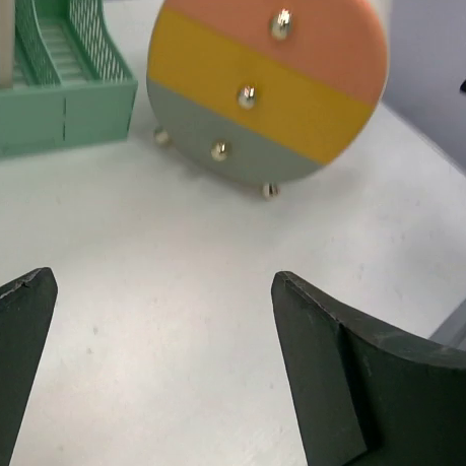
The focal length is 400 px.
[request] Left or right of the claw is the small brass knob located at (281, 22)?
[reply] The small brass knob located at (281, 22)? right.
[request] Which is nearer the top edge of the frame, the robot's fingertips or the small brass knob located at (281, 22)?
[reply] The small brass knob located at (281, 22) is closer to the top edge than the robot's fingertips.
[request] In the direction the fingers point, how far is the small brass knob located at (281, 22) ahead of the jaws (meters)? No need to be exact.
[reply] 0.27 m or so.
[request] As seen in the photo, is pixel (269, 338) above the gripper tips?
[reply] No.
